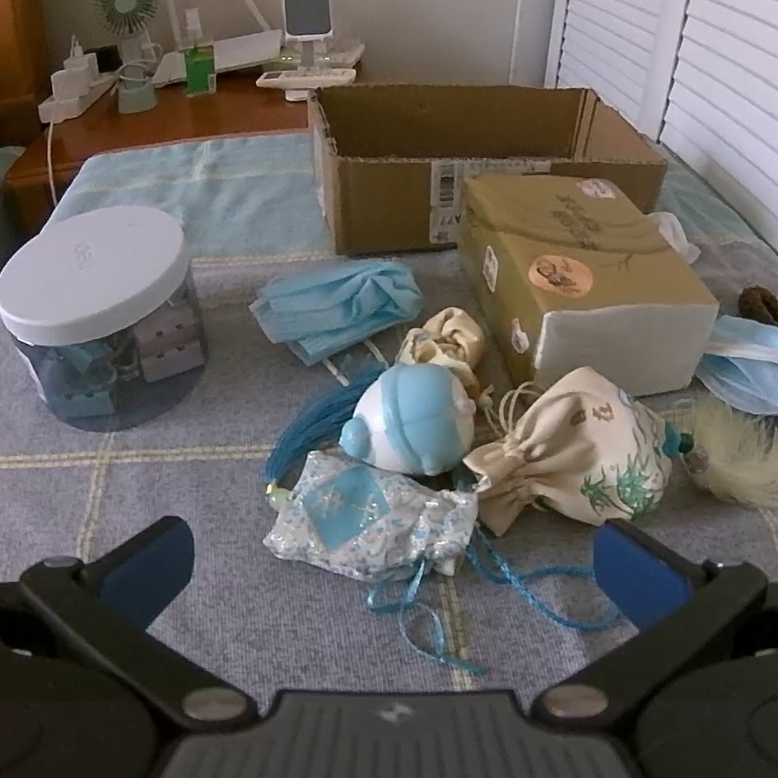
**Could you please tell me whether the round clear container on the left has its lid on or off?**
The round clear container has its white lid on.

**Let me know whether the blue round plush near (415, 420) exceeds 90 mm in width. Reply YES or NO.**
NO.

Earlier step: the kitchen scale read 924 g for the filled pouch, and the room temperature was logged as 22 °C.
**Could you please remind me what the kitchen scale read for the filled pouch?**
The kitchen scale read 924 g for the filled pouch.

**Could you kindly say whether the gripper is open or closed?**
The gripper is open.

**Please compare the open cardboard box near (481, 163) and the blue round plush near (415, 420) and say which is nearer to the camera.**
The blue round plush.

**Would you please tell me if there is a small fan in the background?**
Yes, there is a small green fan in the background.

